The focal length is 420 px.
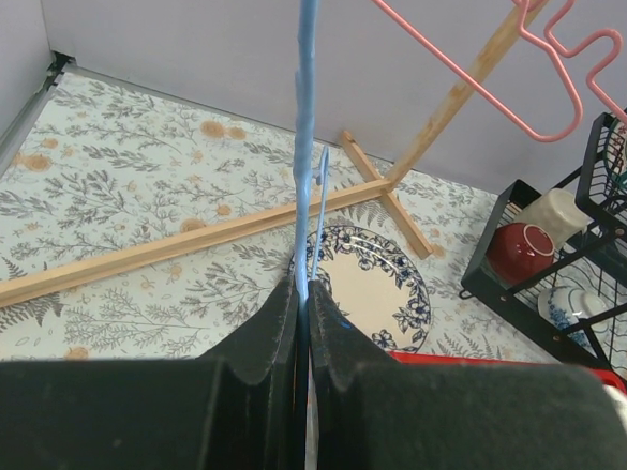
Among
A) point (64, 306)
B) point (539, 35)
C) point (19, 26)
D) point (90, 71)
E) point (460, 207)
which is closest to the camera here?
point (64, 306)

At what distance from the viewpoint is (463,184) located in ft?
2.814

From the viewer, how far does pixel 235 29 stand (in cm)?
63.1

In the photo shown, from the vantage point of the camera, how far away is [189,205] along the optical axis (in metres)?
0.592

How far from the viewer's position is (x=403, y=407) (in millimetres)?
36

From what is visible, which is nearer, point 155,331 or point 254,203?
point 155,331

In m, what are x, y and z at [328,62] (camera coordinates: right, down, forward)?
(0.024, -0.274, 0.670)

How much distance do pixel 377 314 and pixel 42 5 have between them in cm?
66.4

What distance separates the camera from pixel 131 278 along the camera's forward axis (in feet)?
1.656

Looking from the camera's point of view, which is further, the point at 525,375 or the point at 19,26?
the point at 19,26

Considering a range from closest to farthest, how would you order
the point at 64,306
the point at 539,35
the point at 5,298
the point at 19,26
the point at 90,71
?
the point at 5,298 < the point at 64,306 < the point at 19,26 < the point at 539,35 < the point at 90,71

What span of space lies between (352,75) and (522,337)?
0.506 meters

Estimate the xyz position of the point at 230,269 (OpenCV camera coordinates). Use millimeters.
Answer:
(-110, 46, 560)

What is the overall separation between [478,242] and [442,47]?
12.65 inches

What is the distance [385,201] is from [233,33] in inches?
14.17

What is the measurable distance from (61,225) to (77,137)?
0.495 feet

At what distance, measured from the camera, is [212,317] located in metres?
0.515

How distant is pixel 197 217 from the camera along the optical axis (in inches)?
23.07

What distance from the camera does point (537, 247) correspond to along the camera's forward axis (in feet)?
2.197

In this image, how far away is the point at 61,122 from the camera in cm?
59.4

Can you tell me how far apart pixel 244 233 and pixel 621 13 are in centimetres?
61.0

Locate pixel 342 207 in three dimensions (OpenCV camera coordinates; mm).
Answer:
(47, -45, 688)

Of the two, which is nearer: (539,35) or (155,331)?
(155,331)
